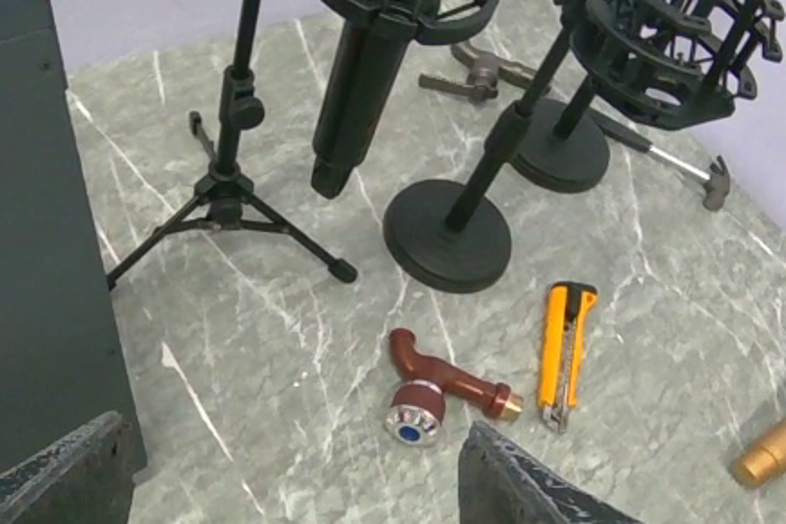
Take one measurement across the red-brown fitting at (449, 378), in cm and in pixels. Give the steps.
Real size ≈ 10.5 cm
Opposite edges: (390, 345), (516, 415)
Size in pixels = sqrt((516 - 390)^2 + (415 - 345)^2) = 144 px
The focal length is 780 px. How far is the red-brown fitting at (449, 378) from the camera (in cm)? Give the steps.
Depth = focal length * real size / size in pixels = 780 * 10.5 / 144 = 56.9 cm
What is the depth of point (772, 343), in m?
0.68
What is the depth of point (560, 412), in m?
0.59
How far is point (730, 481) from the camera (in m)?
0.60
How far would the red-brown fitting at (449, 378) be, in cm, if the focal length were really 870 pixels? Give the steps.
Depth = focal length * real size / size in pixels = 870 * 10.5 / 144 = 63.4 cm
